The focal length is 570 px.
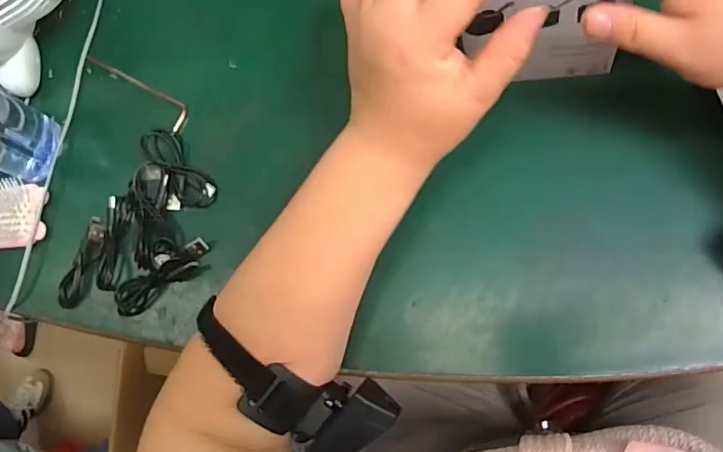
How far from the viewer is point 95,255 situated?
1.340 feet

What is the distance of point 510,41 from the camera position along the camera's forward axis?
25.1 centimetres

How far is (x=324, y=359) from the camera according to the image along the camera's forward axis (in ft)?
1.037

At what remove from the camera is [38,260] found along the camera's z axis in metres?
0.434

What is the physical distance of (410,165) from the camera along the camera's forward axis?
29.5 centimetres

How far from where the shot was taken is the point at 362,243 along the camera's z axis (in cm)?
30.7

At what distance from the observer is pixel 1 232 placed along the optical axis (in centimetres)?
42.5

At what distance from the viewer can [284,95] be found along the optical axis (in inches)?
15.75

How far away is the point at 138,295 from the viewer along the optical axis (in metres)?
0.391

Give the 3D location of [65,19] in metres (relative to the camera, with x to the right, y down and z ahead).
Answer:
(-0.292, -0.195, 0.479)

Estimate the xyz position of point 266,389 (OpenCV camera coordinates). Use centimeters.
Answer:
(-4.9, 8.9, 29.5)
